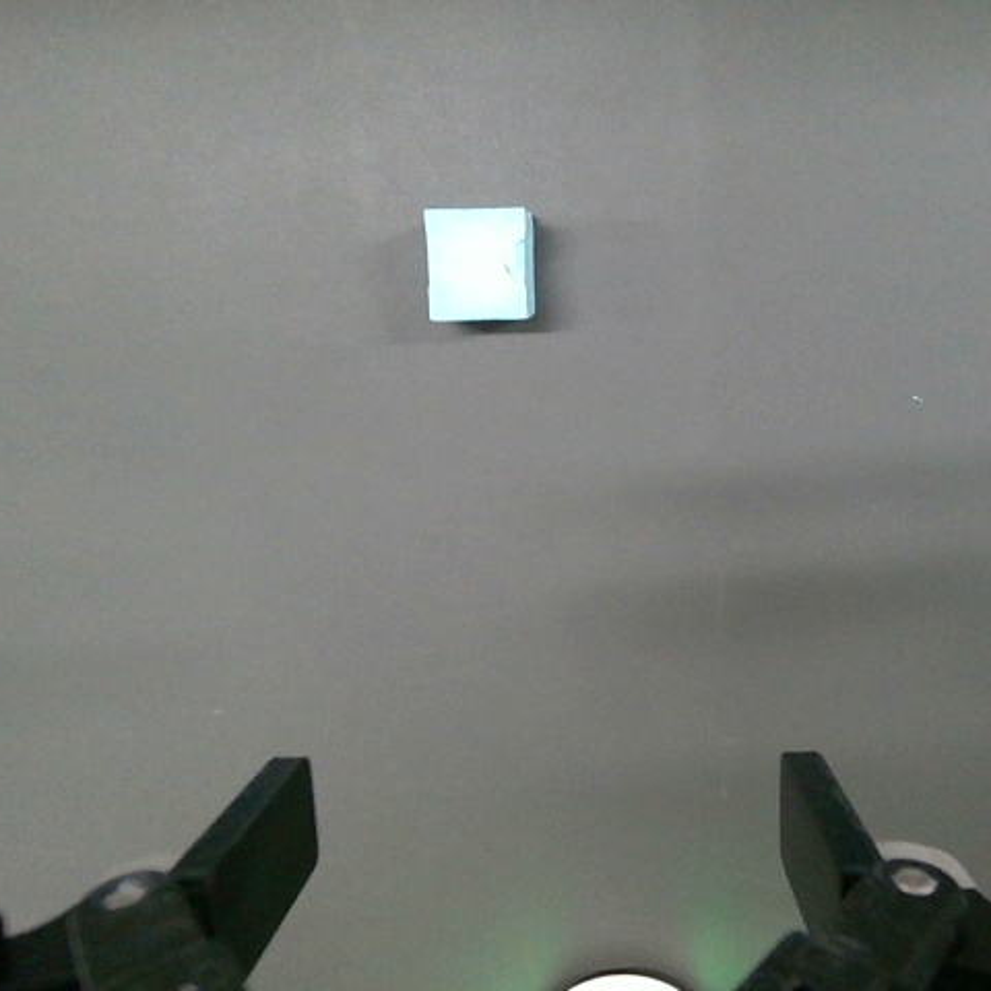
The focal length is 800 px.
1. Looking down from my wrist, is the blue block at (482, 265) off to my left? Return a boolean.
true
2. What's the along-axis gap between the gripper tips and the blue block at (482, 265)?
About 31.7 centimetres along the axis.
